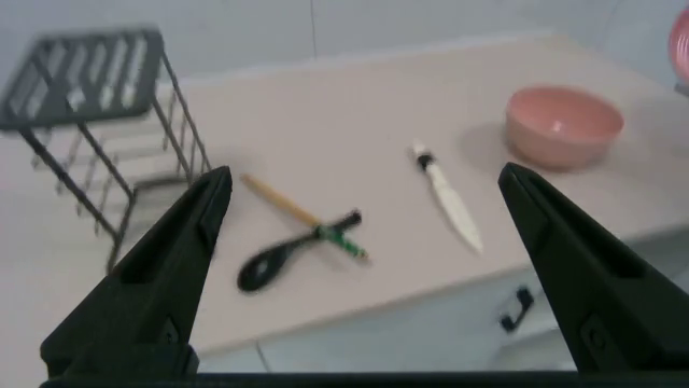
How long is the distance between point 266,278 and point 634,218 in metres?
0.448

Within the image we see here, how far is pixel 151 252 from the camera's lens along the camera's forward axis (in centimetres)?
8.6

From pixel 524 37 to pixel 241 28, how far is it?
70.4 centimetres

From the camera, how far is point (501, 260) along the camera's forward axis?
0.390 m

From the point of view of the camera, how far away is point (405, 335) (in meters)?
0.466

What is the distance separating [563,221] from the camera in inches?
3.76

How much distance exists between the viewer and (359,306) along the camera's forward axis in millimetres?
356

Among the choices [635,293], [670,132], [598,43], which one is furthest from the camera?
[598,43]

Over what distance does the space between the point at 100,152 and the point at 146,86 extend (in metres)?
0.190

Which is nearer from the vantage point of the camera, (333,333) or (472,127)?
(333,333)

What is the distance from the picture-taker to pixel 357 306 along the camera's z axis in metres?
0.356

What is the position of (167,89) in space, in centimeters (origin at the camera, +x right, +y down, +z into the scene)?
(-37.5, -23.1, 74.4)

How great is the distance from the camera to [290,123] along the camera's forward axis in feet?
2.061

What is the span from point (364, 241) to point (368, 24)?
0.559 metres

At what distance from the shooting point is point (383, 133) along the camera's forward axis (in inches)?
23.30

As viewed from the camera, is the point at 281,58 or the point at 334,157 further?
the point at 281,58

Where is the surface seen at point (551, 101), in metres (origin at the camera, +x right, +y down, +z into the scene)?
(0.325, -0.151, 0.547)

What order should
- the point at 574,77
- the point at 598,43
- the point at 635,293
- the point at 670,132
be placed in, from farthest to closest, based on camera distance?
1. the point at 598,43
2. the point at 574,77
3. the point at 670,132
4. the point at 635,293

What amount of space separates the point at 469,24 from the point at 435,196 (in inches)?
22.83

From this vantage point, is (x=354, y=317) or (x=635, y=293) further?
(x=354, y=317)

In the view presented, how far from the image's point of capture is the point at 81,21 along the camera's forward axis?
620 mm

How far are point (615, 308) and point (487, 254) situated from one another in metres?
0.341

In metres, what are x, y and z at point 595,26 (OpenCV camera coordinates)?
(0.683, -0.466, 0.945)
